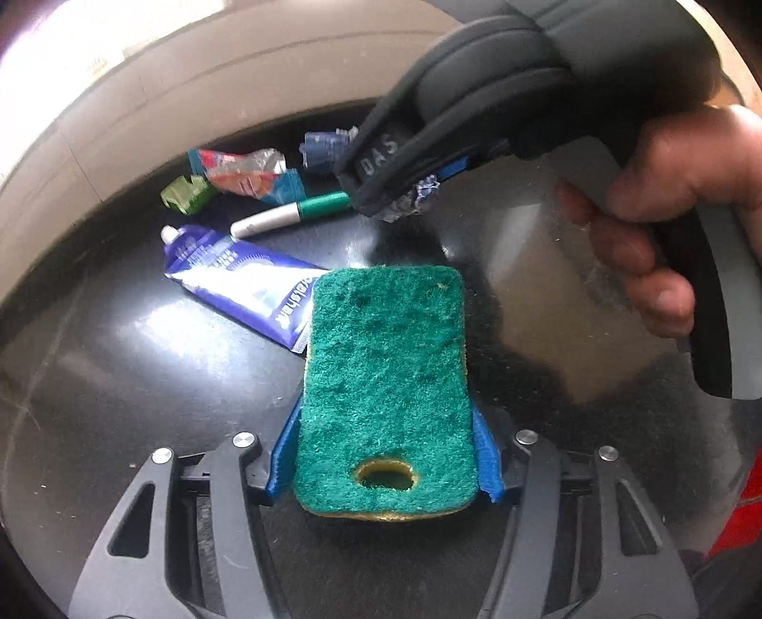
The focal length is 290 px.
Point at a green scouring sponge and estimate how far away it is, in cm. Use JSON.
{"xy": [385, 435], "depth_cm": 9.1}
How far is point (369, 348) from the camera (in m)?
0.107
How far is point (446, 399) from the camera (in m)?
0.097
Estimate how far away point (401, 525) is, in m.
0.101
